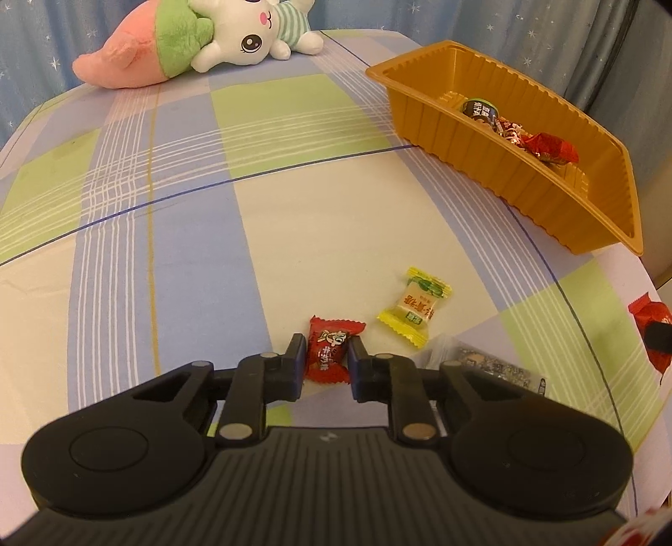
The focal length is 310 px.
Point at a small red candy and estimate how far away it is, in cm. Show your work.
Location: (327, 336)
Opposite edges: (330, 383), (338, 319)
Size in pixels = √((338 - 330)² + (383 - 319)²) = 64 px
Physical size ≈ 3.3 cm
Depth = focal length · physical size / size in pixels = 310 · 3.3 / 64 = 16.0 cm
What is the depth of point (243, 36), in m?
0.315
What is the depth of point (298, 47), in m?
0.380
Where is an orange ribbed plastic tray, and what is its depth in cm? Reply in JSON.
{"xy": [586, 205], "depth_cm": 16.0}
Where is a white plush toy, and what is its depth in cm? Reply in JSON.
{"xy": [250, 29], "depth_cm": 31.2}
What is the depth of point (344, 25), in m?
0.524
